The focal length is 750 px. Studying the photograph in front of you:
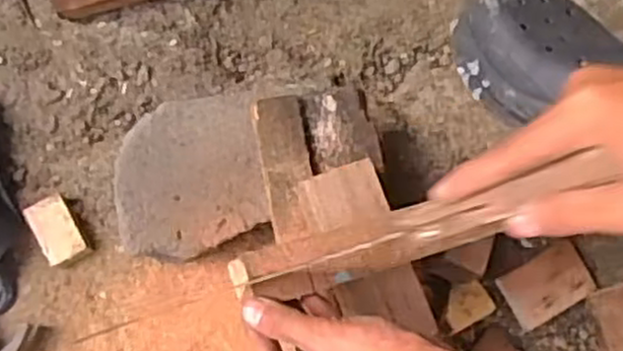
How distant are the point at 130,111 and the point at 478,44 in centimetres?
38.2

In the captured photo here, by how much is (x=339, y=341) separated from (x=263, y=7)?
0.47 m

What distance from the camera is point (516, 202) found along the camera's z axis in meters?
0.36

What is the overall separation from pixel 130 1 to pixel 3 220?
0.823ft

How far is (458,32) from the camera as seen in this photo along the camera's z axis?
591 millimetres

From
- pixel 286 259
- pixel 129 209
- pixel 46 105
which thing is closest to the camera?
pixel 286 259

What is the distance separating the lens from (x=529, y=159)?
34.9 cm

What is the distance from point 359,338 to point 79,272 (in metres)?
0.37

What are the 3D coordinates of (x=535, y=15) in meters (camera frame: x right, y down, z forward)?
(0.170, -0.121, 0.568)

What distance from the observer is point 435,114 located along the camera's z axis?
759 mm

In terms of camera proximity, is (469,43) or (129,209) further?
(129,209)

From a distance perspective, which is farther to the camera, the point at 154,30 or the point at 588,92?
the point at 154,30

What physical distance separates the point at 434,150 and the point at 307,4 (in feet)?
0.70

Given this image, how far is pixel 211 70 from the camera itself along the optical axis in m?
0.80

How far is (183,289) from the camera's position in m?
0.71

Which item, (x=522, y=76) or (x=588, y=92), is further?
(x=522, y=76)

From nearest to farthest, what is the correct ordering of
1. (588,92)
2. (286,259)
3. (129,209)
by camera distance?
1. (588,92)
2. (286,259)
3. (129,209)

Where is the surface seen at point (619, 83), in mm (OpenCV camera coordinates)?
(139, -42, 336)

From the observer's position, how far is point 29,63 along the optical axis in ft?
2.56

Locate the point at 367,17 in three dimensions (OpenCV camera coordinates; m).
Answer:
(0.059, -0.167, 0.802)

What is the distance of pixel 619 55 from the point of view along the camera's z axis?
1.755 ft

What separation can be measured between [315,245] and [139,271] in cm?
27.8

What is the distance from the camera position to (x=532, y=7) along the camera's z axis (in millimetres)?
570
